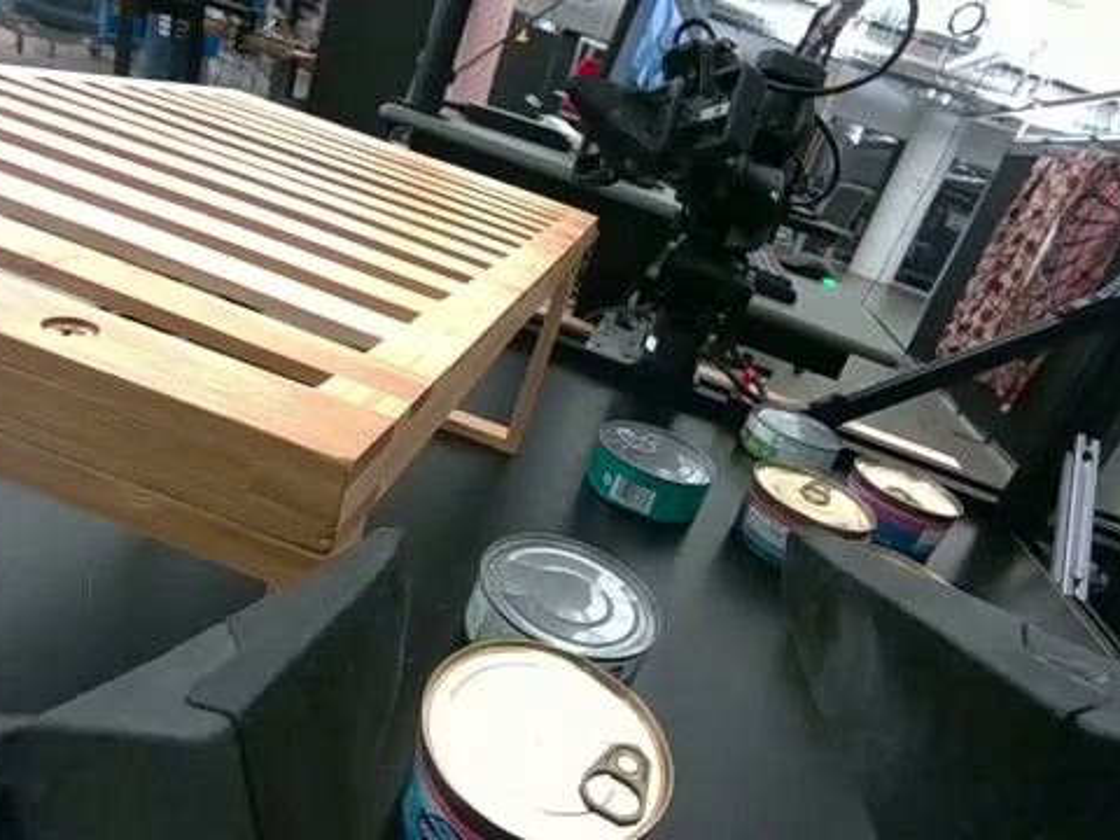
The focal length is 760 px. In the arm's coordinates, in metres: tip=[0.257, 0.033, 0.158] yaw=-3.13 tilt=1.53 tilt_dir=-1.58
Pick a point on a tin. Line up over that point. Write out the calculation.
Tin: pixel (542, 754)
Where the gripper would land: (574, 621)
Offset right in the picture ≈ 0.026 m, after correcting for the viewing angle (in raw pixels, the point is left of the landing spot)
Offset up in the picture ≈ 0.066 m, after correcting for the viewing angle (in raw pixels, the point is below the landing spot)
Picture right, in the arm's axes = (cos(yaw), sin(yaw)) = (cos(-3.13), sin(-3.13)) = (-1.000, -0.012)
Picture up, in the arm's axes = (-sin(yaw), cos(yaw)) = (0.012, -1.000)
Move = offset right × picture right + offset up × picture up = 0.026 × (-1.000, -0.012) + 0.066 × (0.012, -1.000) = (-0.025, -0.066) m
New position = tip + move = (0.257, 0.033) + (-0.025, -0.066) = (0.232, -0.033) m
Distance to move = √((-0.025)² + (-0.066)²) = 0.071 m
Already lined up (within 0.02 m)? 0.071 ≥ 0.02, so no
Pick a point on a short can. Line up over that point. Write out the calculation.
Short can: pixel (652, 474)
Where the gripper would land: (574, 621)
Offset right in the picture ≈ 0.111 m
Offset up in the picture ≈ 0.338 m
Picture right, in the arm's axes = (cos(yaw), sin(yaw)) = (cos(-3.13), sin(-3.13)) = (-1.000, -0.012)
Picture up, in the arm's axes = (-sin(yaw), cos(yaw)) = (0.012, -1.000)
Move = offset right × picture right + offset up × picture up = 0.111 × (-1.000, -0.012) + 0.338 × (0.012, -1.000) = (-0.107, -0.339) m
New position = tip + move = (0.257, 0.033) + (-0.107, -0.339) = (0.150, -0.306) m
Distance to move = √((-0.107)² + (-0.339)²) = 0.355 m
Already lined up (within 0.02 m)? 0.355 ≥ 0.02, so no
